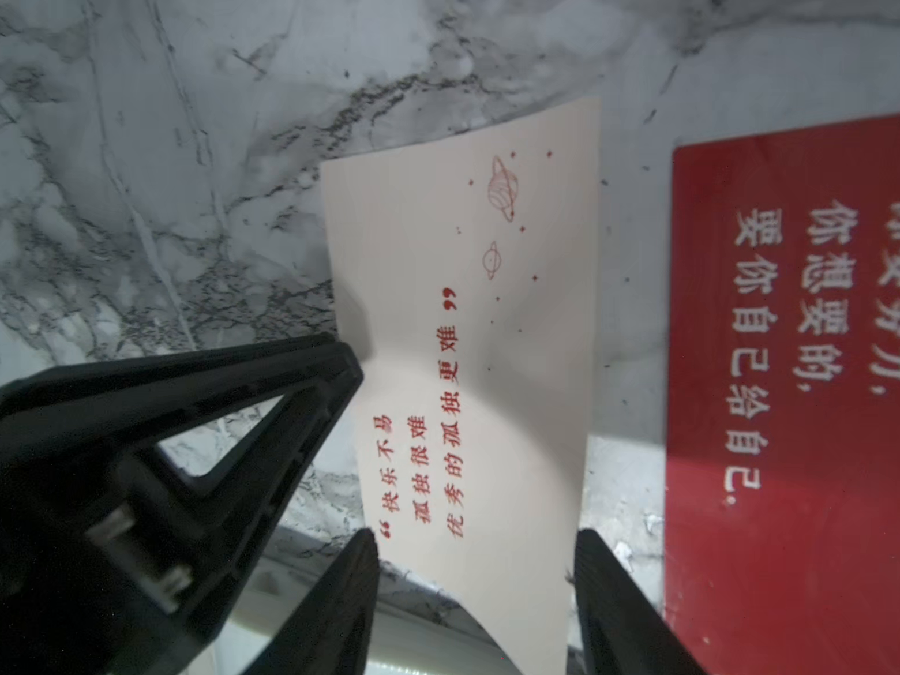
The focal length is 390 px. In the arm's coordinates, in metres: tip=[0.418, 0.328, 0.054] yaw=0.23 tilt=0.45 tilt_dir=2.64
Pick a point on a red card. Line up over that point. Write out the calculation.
Red card: pixel (854, 542)
Spot straight below the gripper: (517, 478)
Offset right in the picture ~ 0.090 m
Offset up in the picture ~ -0.001 m
Picture right, in the arm's axes = (cos(yaw), sin(yaw)) = (cos(0.23), sin(0.23)) = (0.974, 0.228)
Picture up, in the arm's axes = (-sin(yaw), cos(yaw)) = (-0.228, 0.974)
Move = offset right * picture right + offset up * picture up = 0.090 * (0.974, 0.228) + (-0.001) * (-0.228, 0.974) = (0.088, 0.020) m
Goal = tip + move = (0.418, 0.328) + (0.088, 0.020) = (0.506, 0.348) m
Distance to move = sqrt(0.088**2 + 0.020**2) = 0.090 m
Lined up already (within 0.02 m)? 0.090 >= 0.02, so no
